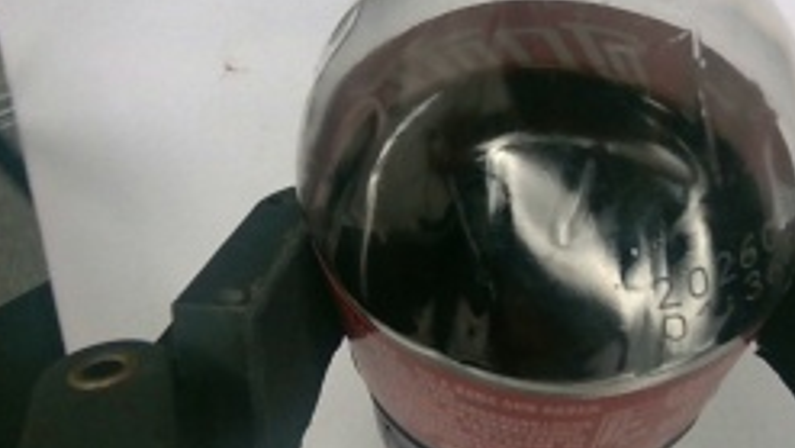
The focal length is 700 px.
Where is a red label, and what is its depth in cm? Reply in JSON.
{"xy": [526, 436], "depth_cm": 8.0}
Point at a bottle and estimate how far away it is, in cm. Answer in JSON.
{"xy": [561, 149], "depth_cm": 6.7}
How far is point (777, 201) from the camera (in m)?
0.076
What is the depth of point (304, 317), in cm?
8.6
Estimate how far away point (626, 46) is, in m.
0.065
